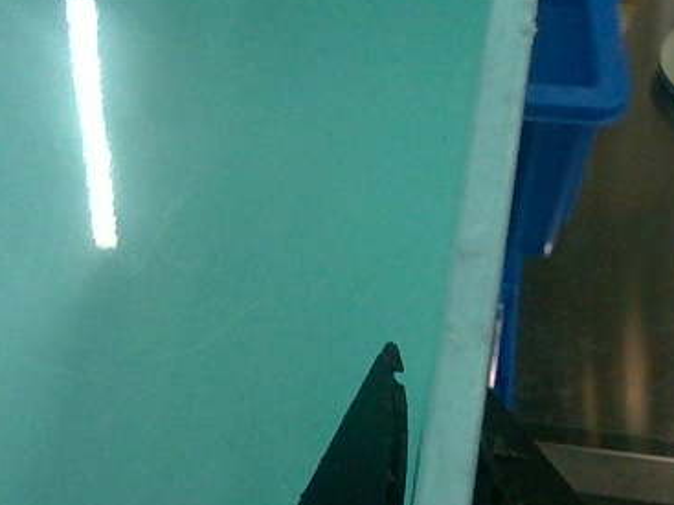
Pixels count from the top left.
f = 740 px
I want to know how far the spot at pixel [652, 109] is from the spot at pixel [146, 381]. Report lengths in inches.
I'd say 32.7 in.
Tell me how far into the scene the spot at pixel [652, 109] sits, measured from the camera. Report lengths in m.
Close to 0.857 m.
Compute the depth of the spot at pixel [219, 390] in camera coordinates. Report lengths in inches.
Maybe 6.4 in.
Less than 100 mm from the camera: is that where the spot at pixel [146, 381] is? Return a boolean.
false
